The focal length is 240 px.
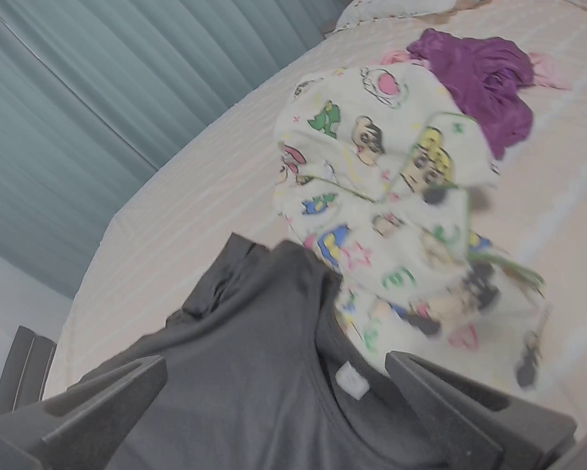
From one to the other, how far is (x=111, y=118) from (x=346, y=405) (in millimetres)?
1640

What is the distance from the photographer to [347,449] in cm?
12.3

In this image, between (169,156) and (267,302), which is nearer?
(267,302)

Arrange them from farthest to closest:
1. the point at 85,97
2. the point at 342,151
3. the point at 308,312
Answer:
1. the point at 85,97
2. the point at 342,151
3. the point at 308,312

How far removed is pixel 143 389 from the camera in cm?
6.3

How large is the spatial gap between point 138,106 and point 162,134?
22.2cm

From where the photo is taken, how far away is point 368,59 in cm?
49.9

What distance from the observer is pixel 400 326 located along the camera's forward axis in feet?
0.469

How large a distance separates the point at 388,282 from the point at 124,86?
5.157 ft

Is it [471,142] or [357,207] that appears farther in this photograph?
[357,207]

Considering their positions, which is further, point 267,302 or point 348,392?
point 267,302

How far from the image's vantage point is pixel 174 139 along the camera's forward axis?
1.290m

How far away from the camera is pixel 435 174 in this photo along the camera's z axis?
5.64 inches

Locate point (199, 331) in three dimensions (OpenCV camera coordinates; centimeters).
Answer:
(-10.5, 11.0, 24.5)

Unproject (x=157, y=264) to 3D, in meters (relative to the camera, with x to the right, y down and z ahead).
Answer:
(-0.276, 0.060, 0.435)

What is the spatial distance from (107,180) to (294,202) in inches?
63.12

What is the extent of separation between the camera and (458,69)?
0.676 feet

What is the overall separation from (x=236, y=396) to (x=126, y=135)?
1.553 m

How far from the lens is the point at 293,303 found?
21.0 centimetres

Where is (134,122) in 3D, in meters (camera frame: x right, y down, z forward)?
(-0.922, -0.675, 1.140)

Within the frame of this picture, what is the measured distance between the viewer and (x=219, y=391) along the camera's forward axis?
19.4cm

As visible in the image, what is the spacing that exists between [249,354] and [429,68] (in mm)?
357

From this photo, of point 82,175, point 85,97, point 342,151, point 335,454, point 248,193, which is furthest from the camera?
point 82,175
